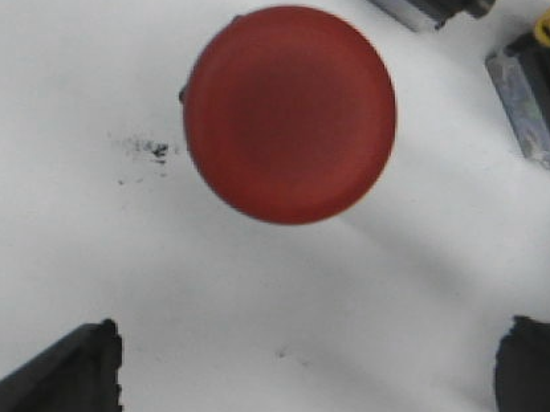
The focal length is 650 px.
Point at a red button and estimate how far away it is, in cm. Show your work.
Location: (290, 100)
Edges: (290, 7), (290, 223)
Apparent size = 223 − 7 = 216 px
True size ≈ 3.8 cm
Distance from the camera = focal length × true size / apparent size = 650 × 3.8 / 216 = 11.4 cm
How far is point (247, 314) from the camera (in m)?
0.20
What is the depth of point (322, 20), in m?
0.11
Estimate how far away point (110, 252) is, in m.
0.19
